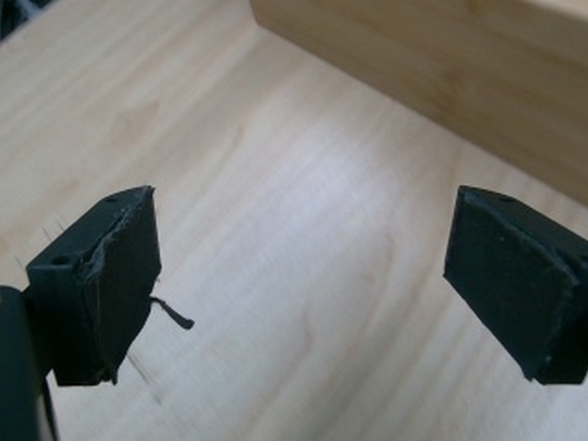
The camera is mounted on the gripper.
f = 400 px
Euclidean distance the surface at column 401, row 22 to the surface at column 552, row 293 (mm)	139
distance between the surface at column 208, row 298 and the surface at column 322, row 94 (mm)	124
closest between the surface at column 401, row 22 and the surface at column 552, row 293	surface at column 552, row 293
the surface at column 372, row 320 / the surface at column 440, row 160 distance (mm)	81
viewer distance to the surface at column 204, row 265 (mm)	187
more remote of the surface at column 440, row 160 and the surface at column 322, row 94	surface at column 322, row 94
